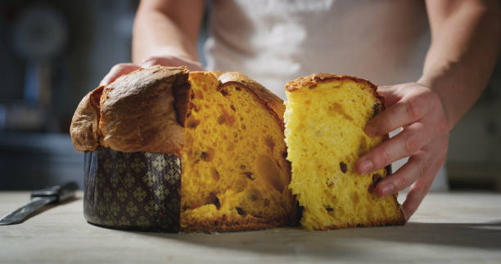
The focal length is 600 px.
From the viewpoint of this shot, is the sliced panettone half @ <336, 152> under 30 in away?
yes

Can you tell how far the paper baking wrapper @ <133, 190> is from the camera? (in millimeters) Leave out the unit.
573

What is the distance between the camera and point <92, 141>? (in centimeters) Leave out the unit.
59

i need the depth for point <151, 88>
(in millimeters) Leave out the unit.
567

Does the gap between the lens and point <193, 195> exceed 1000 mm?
no

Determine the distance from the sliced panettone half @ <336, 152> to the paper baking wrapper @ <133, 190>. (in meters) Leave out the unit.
0.21

